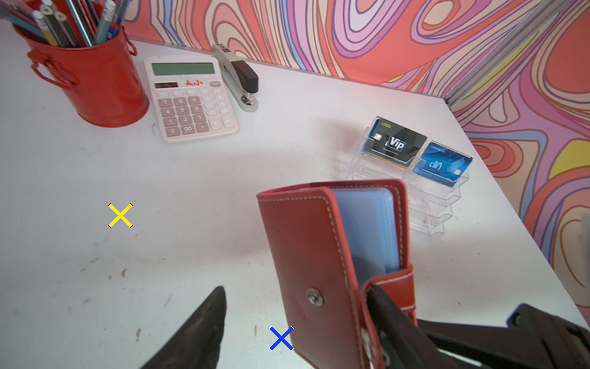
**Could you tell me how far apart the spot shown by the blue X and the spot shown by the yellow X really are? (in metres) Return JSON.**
{"answer_m": 0.248}

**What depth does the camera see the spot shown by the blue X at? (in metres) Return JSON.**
{"answer_m": 0.252}

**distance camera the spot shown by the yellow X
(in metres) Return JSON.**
{"answer_m": 0.262}

